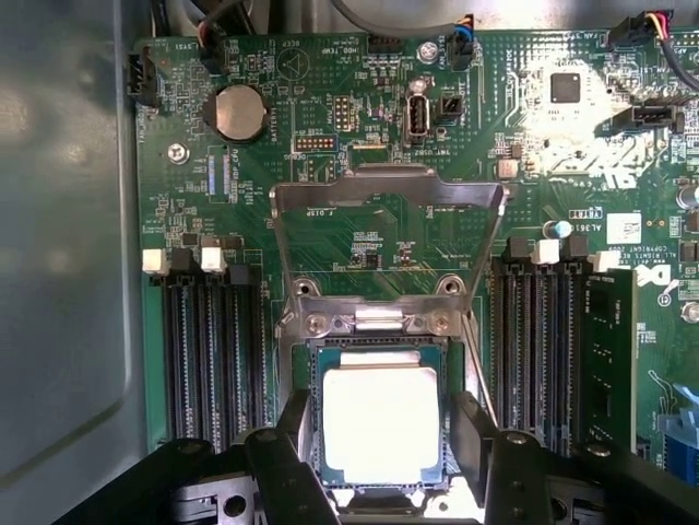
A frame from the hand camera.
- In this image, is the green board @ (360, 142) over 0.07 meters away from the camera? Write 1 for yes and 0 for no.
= 1
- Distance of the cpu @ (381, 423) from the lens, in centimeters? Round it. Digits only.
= 16
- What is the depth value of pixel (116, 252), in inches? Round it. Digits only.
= 6
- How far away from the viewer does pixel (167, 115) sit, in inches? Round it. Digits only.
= 6
